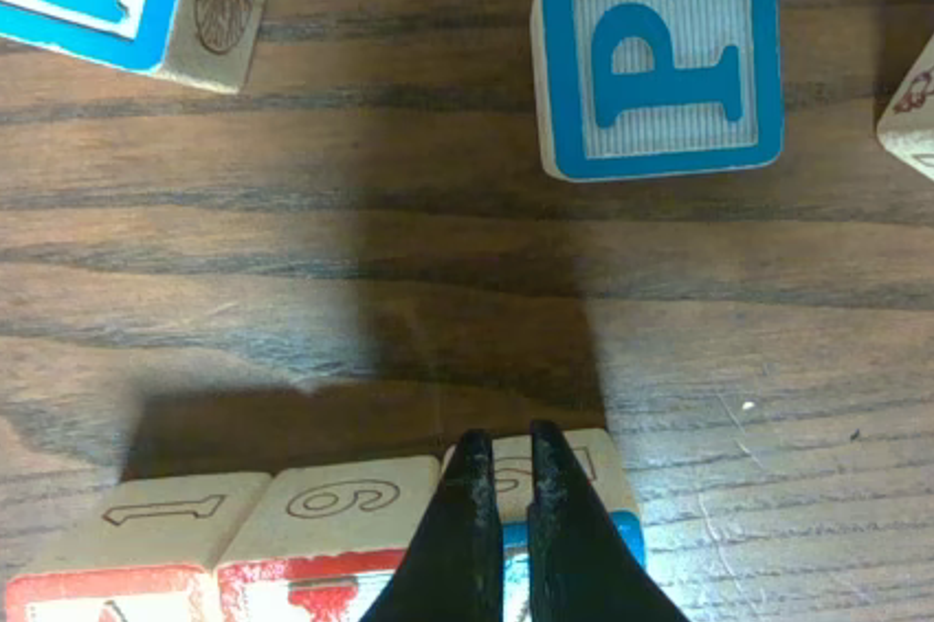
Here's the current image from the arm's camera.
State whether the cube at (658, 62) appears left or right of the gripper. right
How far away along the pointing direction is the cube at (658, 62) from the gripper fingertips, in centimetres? 2.0 cm
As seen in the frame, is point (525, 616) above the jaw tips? no
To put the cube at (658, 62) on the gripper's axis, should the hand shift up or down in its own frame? up
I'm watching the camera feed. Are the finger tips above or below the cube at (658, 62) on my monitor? below
